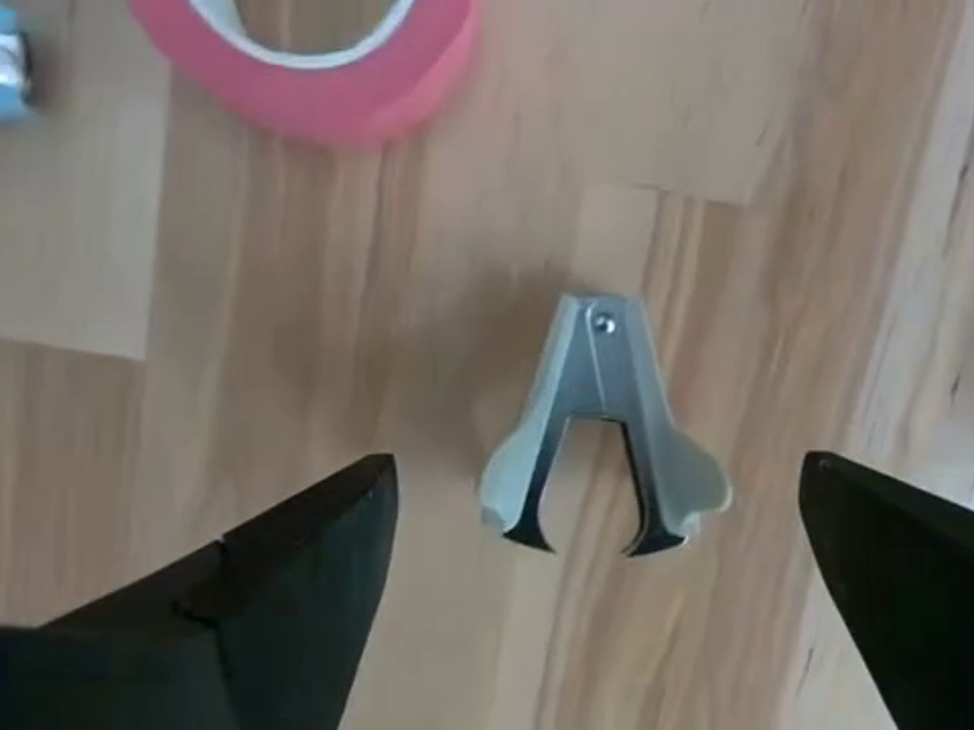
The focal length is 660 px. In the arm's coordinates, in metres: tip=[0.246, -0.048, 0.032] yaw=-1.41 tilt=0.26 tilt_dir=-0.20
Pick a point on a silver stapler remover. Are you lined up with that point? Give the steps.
Silver stapler remover: at (599, 382)
Spot straight below the gripper: (572, 418)
Offset right in the picture: about 0.003 m
Offset up in the picture: about 0.012 m
Picture right, in the arm's axes = (cos(yaw), sin(yaw)) = (cos(-1.41), sin(-1.41)) = (0.160, -0.987)
Picture up, in the arm's axes = (-sin(yaw), cos(yaw)) = (0.987, 0.160)
Move = offset right * picture right + offset up * picture up = 0.003 * (0.160, -0.987) + 0.012 * (0.987, 0.160) = (0.012, -0.001) m
New position = tip + move = (0.246, -0.048) + (0.012, -0.001) = (0.258, -0.049) m
Length of the move = sqrt(0.012^2 + (-0.001)^2) = 0.012 m
Lined up (within 0.02 m)? 0.012 < 0.02, so yes
